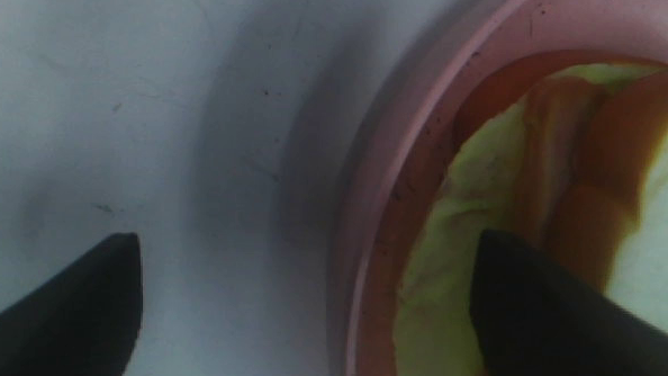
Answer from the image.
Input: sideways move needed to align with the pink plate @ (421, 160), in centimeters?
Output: Roughly 3.3 centimeters right for the pink plate @ (421, 160).
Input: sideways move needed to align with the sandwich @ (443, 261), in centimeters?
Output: Roughly 3.9 centimeters right for the sandwich @ (443, 261).
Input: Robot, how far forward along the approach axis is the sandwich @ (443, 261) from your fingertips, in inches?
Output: Looks like 1.3 inches.
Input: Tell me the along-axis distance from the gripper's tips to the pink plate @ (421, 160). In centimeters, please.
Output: Looks like 4.3 centimeters.
